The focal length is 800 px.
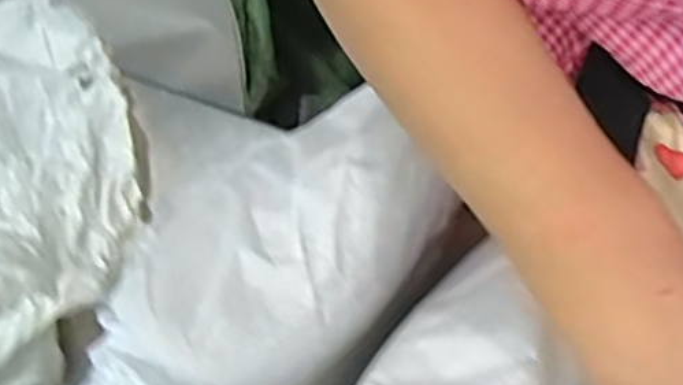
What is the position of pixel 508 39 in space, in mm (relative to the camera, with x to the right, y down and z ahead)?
(55, -50, 260)

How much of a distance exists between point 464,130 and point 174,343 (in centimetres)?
16.4

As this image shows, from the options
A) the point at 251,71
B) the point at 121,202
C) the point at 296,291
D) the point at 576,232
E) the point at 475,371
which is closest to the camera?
the point at 576,232

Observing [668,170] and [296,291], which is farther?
[296,291]

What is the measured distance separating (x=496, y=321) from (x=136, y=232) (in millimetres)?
281

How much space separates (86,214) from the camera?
21.38 inches

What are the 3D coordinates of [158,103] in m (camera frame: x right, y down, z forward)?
(-0.128, -0.062, 0.599)

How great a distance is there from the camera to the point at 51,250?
52.7cm

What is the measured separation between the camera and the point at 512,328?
12.91 inches

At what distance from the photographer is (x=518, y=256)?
257 millimetres

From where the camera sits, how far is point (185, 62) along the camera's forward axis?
1045 mm

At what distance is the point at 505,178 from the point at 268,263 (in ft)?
0.472

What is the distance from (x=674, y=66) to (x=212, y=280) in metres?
0.215

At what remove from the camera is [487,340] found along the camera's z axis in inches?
12.93

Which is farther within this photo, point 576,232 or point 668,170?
point 668,170

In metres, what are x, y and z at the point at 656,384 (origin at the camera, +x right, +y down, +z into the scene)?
(0.099, 0.061, 0.241)

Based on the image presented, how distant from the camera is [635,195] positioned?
0.822 feet

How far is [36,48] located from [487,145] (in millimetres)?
467

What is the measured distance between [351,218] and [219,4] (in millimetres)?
726

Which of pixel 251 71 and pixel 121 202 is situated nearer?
pixel 121 202

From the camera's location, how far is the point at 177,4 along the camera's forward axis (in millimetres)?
1027

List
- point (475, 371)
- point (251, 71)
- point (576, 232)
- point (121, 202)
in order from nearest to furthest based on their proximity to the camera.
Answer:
1. point (576, 232)
2. point (475, 371)
3. point (121, 202)
4. point (251, 71)

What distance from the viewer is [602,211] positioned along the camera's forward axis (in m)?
0.251
